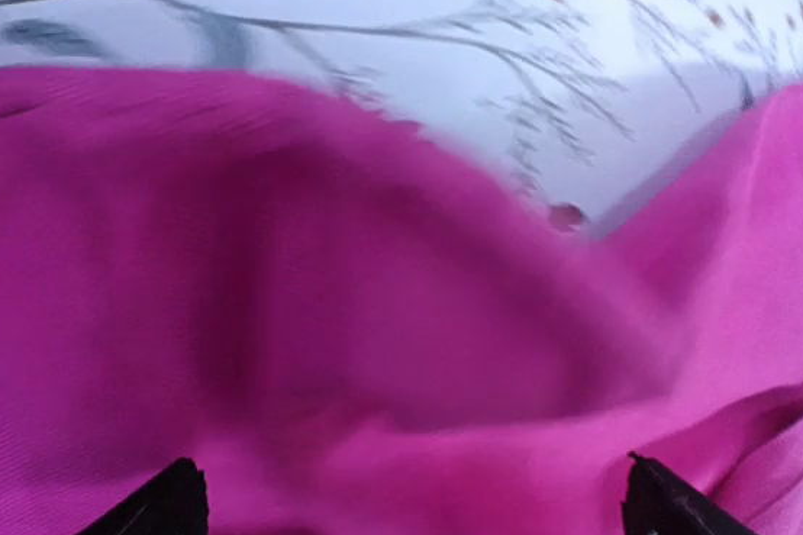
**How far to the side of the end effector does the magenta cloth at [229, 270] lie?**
1.6 inches left, approximately.

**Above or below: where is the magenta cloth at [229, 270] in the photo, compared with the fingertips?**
In the photo, the magenta cloth at [229, 270] is above the fingertips.

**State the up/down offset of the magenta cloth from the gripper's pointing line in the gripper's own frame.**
Around 1.5 inches up, I think.

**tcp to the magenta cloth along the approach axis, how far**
The magenta cloth: 1.1 inches.

